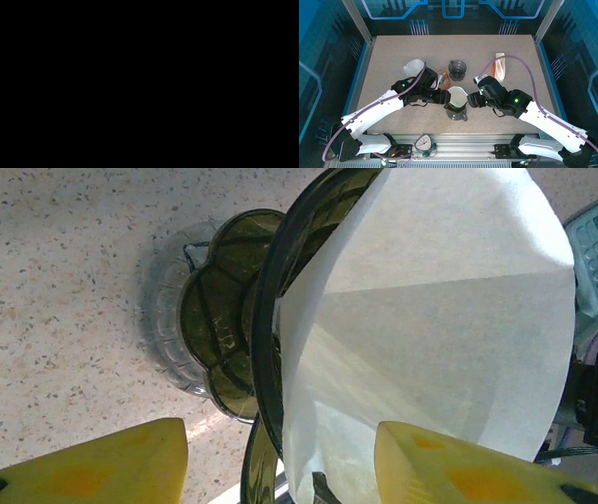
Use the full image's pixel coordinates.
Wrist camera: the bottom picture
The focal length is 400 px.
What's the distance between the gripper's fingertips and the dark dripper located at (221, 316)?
7.7 centimetres
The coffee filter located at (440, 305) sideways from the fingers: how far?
4.6 centimetres right
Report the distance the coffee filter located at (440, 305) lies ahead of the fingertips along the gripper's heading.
3.5 centimetres
